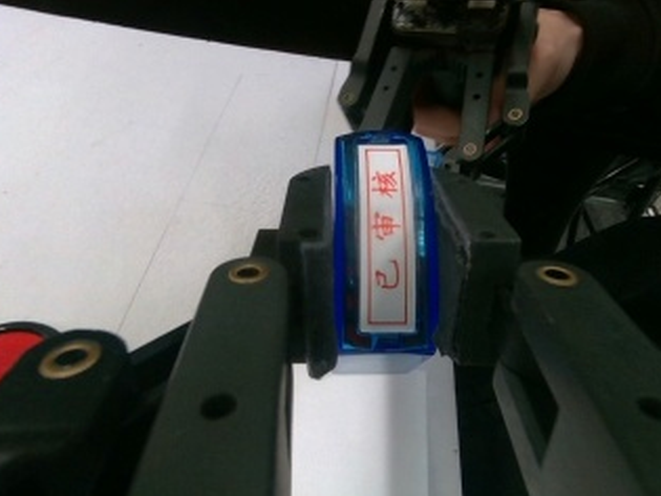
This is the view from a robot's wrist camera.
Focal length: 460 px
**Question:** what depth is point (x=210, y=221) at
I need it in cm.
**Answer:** Maybe 33.0 centimetres.

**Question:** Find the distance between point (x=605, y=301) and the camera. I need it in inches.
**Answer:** I'd say 2.7 inches.

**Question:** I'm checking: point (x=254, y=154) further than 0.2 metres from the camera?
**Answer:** Yes

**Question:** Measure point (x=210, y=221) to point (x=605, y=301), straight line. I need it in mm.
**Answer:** I'd say 292 millimetres.

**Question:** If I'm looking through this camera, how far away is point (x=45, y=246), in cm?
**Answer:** The camera is 30.1 centimetres from point (x=45, y=246).

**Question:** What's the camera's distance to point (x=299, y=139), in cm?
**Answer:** It's about 40.3 centimetres away.

